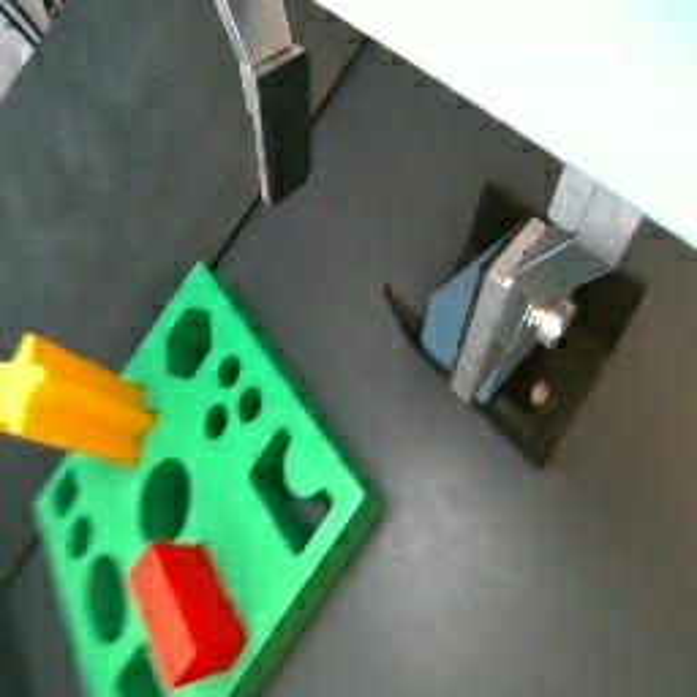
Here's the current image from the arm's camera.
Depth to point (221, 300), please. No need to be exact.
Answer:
Somewhere near 37 cm.
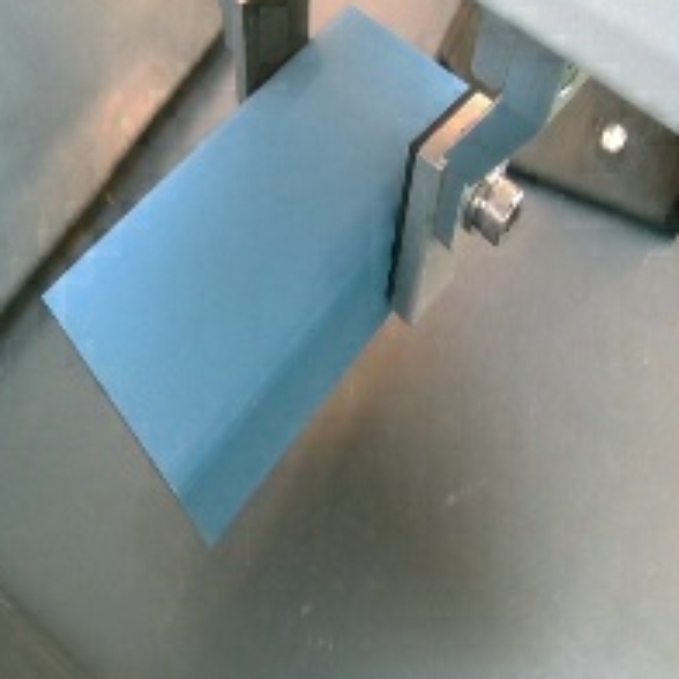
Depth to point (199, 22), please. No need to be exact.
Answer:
Somewhere near 27 cm.
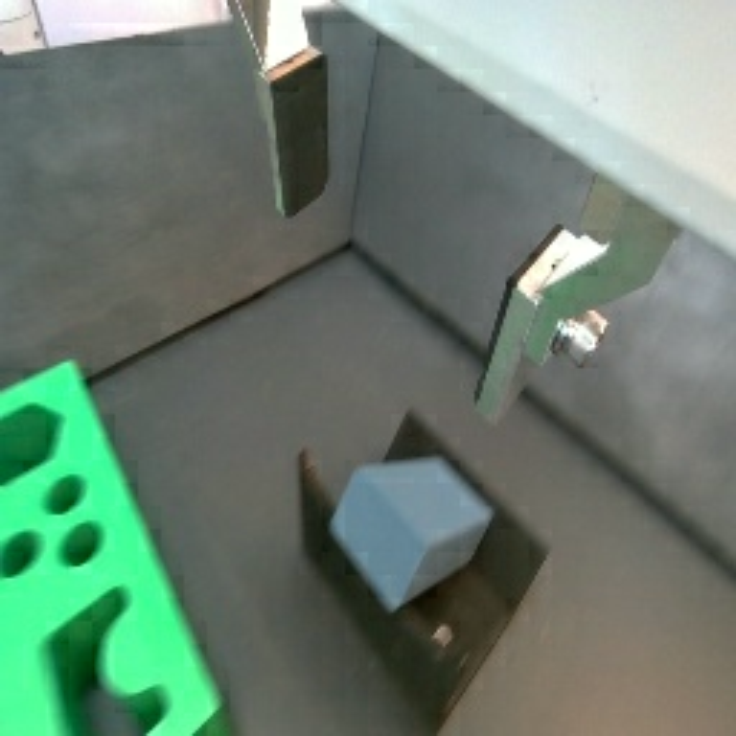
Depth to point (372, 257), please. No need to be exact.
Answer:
Somewhere near 51 cm.
